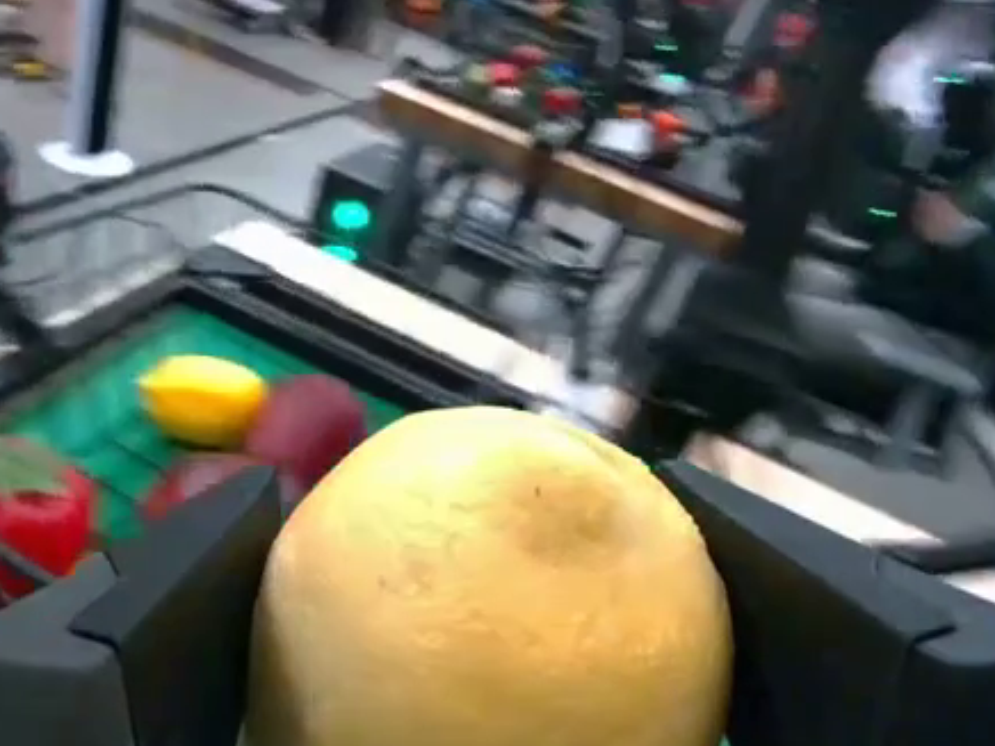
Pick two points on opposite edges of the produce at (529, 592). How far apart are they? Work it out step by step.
Actual size ≈ 5.1 cm
Edge pixels: (261, 592), (722, 592)
Apparent size = 722 - 261 = 461 px
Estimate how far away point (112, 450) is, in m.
0.416
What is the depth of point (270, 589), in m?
0.084
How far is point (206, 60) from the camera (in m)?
4.301
